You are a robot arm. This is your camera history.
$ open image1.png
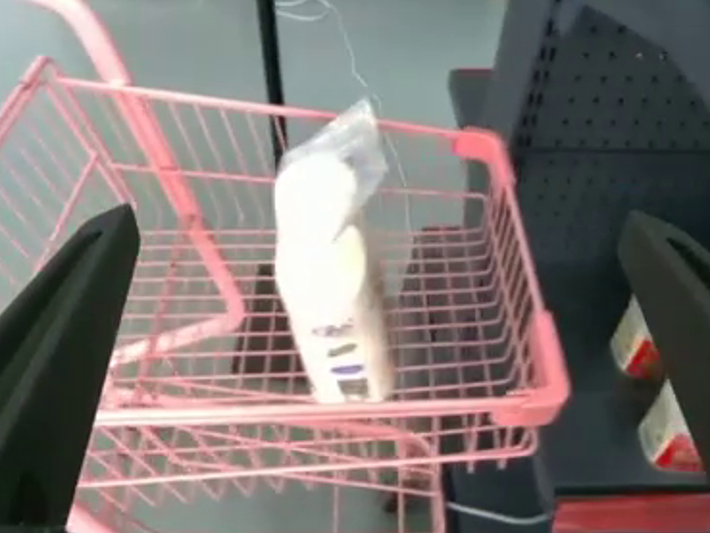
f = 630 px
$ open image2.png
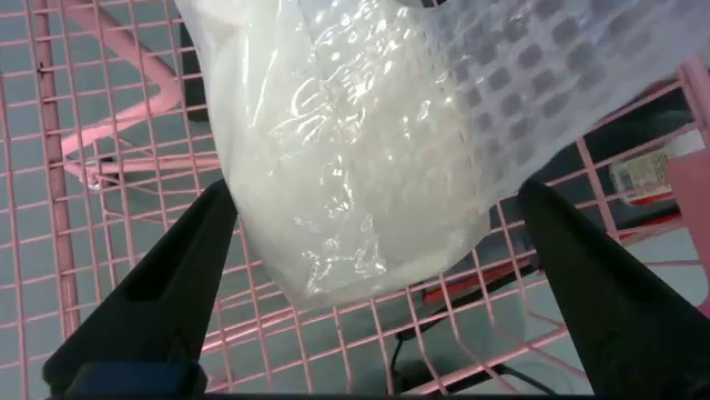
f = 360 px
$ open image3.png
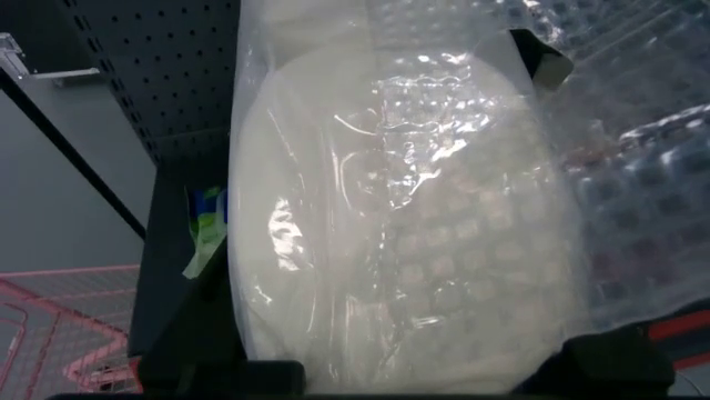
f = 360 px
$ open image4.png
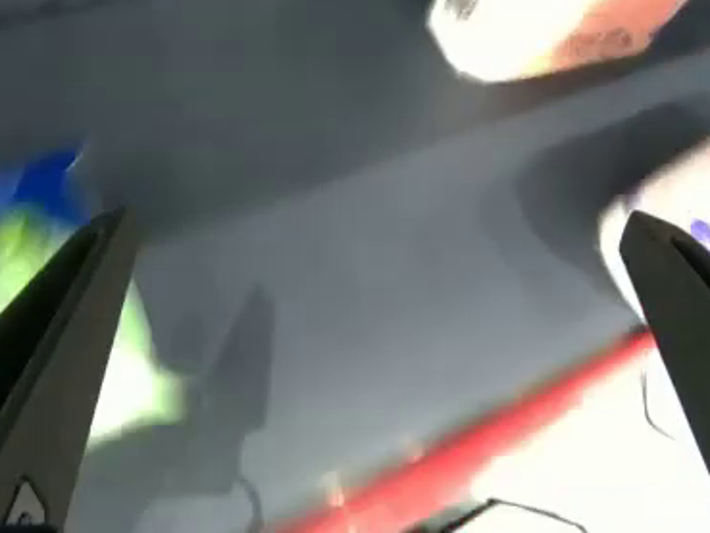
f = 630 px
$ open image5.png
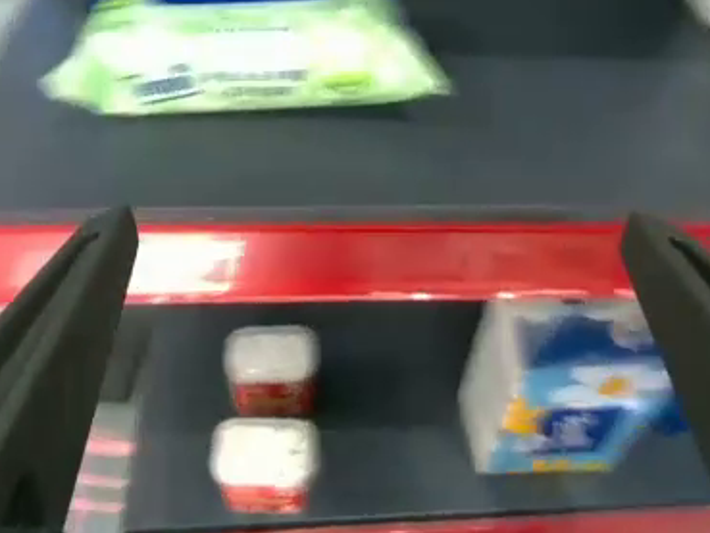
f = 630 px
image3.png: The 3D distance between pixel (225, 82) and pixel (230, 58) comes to 1.3 inches.
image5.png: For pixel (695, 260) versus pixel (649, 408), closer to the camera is pixel (695, 260).
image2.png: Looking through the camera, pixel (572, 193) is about 14.2 inches away.
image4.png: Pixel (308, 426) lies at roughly 10.6 inches from the camera.
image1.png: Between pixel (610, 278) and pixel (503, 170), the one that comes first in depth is pixel (503, 170).
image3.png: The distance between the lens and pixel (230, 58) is 17.5 inches.
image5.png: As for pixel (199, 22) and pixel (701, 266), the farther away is pixel (199, 22).
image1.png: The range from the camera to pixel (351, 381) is 19.7 inches.
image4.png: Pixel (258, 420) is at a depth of 10.5 inches.
